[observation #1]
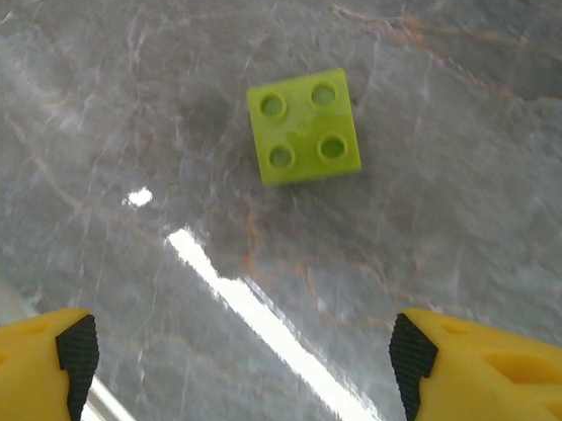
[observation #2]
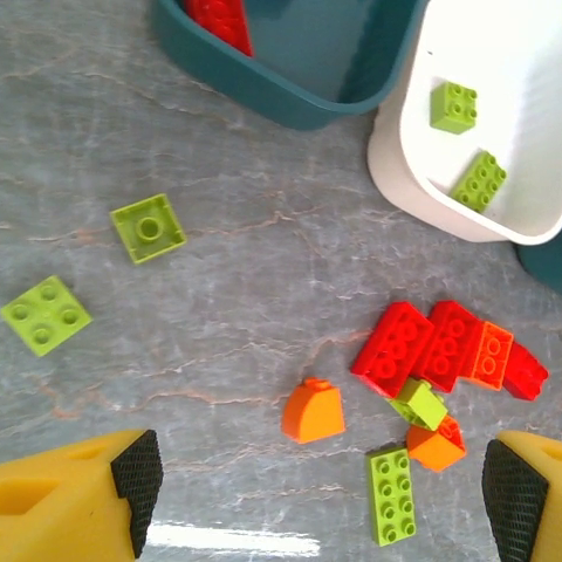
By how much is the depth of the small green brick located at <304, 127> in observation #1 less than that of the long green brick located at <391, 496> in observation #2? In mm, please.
204 mm

